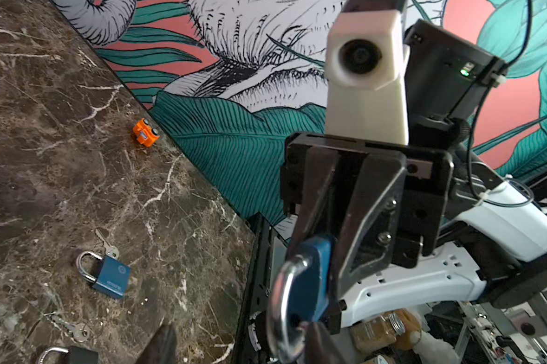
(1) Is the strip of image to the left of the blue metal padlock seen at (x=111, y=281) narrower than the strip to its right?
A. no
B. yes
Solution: B.
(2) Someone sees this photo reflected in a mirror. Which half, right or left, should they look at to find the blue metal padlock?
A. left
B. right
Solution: B.
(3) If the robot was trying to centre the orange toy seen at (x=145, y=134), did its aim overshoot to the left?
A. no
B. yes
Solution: A.
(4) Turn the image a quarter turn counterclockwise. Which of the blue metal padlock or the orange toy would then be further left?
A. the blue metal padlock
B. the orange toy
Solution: B.
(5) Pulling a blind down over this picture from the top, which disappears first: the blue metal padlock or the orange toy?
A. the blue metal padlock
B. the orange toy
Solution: B.
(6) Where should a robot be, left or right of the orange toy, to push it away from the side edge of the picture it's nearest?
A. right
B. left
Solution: B.
